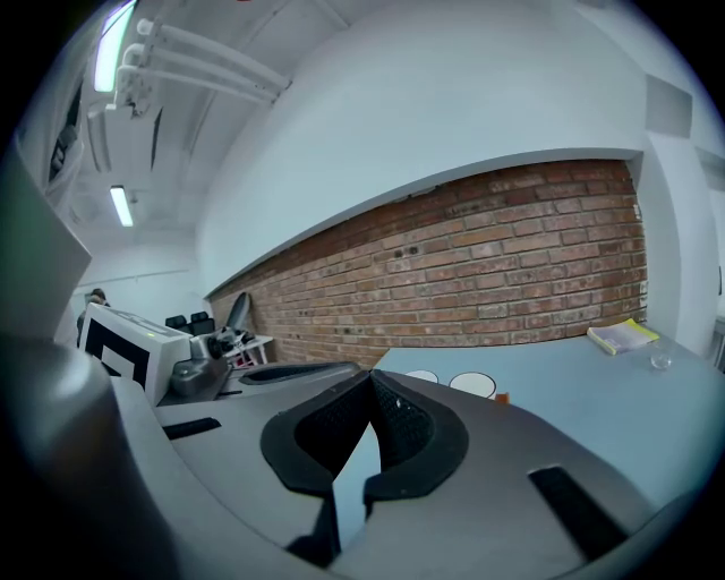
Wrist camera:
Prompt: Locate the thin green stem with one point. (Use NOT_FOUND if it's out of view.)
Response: NOT_FOUND

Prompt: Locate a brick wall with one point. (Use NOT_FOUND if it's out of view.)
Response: (510, 266)

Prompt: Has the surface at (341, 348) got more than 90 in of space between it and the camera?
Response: nope

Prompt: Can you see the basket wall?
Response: nope

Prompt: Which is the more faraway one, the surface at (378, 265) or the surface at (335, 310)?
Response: The surface at (335, 310) is deeper.

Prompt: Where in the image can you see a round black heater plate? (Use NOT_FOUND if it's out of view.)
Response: NOT_FOUND

